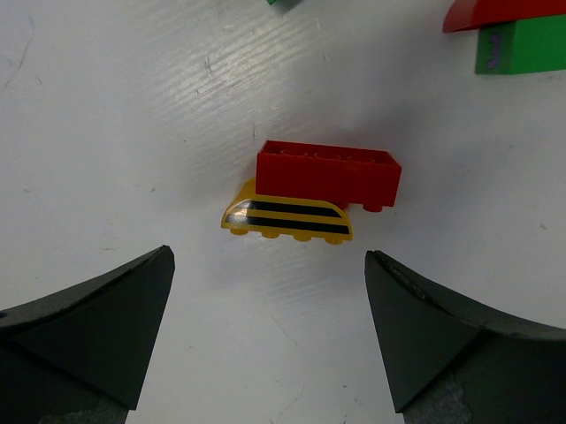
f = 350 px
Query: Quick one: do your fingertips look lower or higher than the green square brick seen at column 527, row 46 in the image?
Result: Lower.
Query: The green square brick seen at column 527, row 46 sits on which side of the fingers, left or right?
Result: Right.
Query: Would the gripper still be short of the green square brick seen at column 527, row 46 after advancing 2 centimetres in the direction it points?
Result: Yes.
